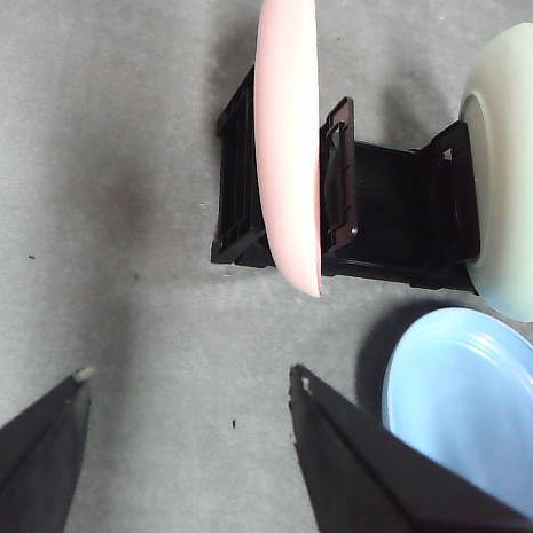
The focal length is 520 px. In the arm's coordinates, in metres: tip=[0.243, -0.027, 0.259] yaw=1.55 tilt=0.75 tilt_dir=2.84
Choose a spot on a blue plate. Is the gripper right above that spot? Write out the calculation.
Blue plate: at (469, 407)
Where the gripper would land: (101, 429)
Offset right in the picture ≈ 0.284 m
Offset up in the picture ≈ 0.019 m
Picture right, in the arm's axes = (cos(yaw), sin(yaw)) = (cos(1.55), sin(1.55)) = (0.021, 1.000)
Picture up, in the arm's axes = (-sin(yaw), cos(yaw)) = (-1.000, 0.021)
Move = offset right × picture right + offset up × picture up = 0.284 × (0.021, 1.000) + 0.019 × (-1.000, 0.021) = (-0.013, 0.284) m
New position = tip + move = (0.243, -0.027) + (-0.013, 0.284) = (0.230, 0.257) m
Distance to move = √((-0.013)² + 0.284²) = 0.284 m
Lined up (within 0.02 m)? 0.284 ≥ 0.02, so no
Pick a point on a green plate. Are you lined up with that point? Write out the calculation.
Green plate: at (509, 178)
Where the gripper would land: (101, 429)
Offset right in the picture ≈ 0.218 m
Offset up in the picture ≈ 0.138 m
Picture right, in the arm's axes = (cos(yaw), sin(yaw)) = (cos(1.55), sin(1.55)) = (0.021, 1.000)
Picture up, in the arm's axes = (-sin(yaw), cos(yaw)) = (-1.000, 0.021)
Move = offset right × picture right + offset up × picture up = 0.218 × (0.021, 1.000) + 0.138 × (-1.000, 0.021) = (-0.133, 0.221) m
New position = tip + move = (0.243, -0.027) + (-0.133, 0.221) = (0.110, 0.194) m
Distance to move = √((-0.133)² + 0.221²) = 0.258 m
Lined up (within 0.02 m)? 0.258 ≥ 0.02, so no
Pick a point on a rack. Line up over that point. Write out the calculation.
Rack: at (389, 212)
Where the gripper would land: (101, 429)
Offset right in the picture ≈ 0.226 m
Offset up in the picture ≈ 0.174 m
Picture right, in the arm's axes = (cos(yaw), sin(yaw)) = (cos(1.55), sin(1.55)) = (0.021, 1.000)
Picture up, in the arm's axes = (-sin(yaw), cos(yaw)) = (-1.000, 0.021)
Move = offset right × picture right + offset up × picture up = 0.226 × (0.021, 1.000) + 0.174 × (-1.000, 0.021) = (-0.169, 0.230) m
New position = tip + move = (0.243, -0.027) + (-0.169, 0.230) = (0.074, 0.203) m
Distance to move = √((-0.169)² + 0.230²) = 0.285 m
Lined up before moving (within 0.02 m)? 0.285 ≥ 0.02, so no
